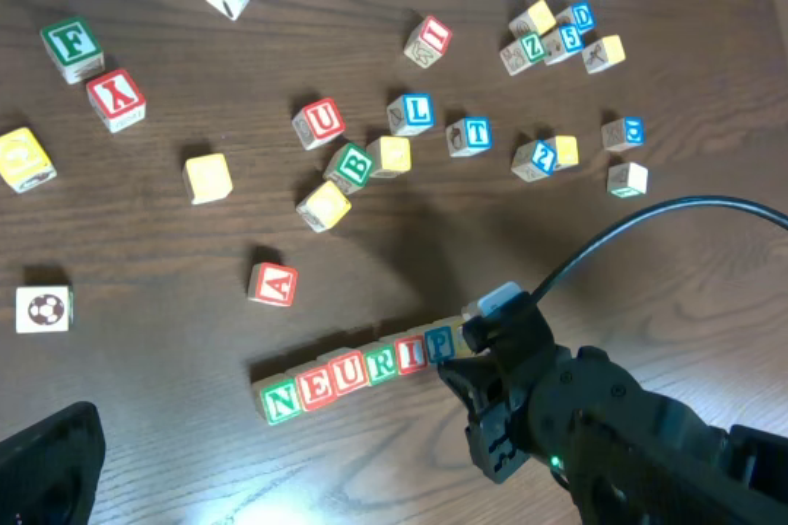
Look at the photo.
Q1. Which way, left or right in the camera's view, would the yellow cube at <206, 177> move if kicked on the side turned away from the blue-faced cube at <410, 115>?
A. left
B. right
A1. B

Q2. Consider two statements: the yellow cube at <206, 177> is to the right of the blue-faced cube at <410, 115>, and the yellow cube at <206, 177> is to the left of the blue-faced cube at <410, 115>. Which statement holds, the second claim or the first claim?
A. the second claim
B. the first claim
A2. A

